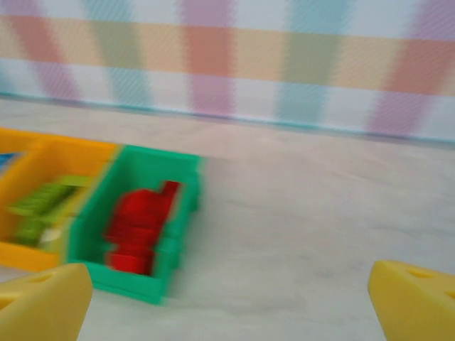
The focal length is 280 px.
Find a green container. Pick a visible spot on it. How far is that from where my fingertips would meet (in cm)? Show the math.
Where the fingertips would meet: at (228, 276), depth ≈ 9.3 cm
Green container: at (139, 167), depth ≈ 40.3 cm
Ahead = object depth - fingertip depth = 40.3 - 9.3 = 31.0 cm
Right of the fingertips ≈ -12.3 cm
Down from the fingertips ≈ -4.1 cm
Total distance = √(ahead² + right² + down²) = √(31.0² + (-12.3)² + (-4.1)²) = 33.6 cm
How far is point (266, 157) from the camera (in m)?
0.485
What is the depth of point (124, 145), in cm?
39.2
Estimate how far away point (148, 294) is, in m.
0.294
